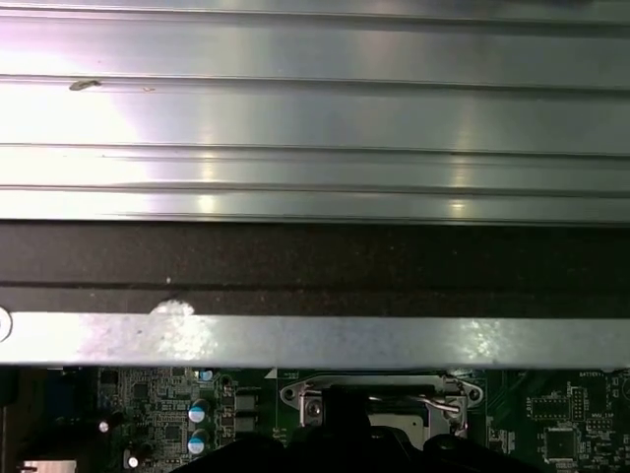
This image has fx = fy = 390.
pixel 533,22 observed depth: 228 mm.
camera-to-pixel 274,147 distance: 232 mm.
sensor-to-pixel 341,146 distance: 231 mm.
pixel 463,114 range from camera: 230 mm.
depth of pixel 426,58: 229 mm.
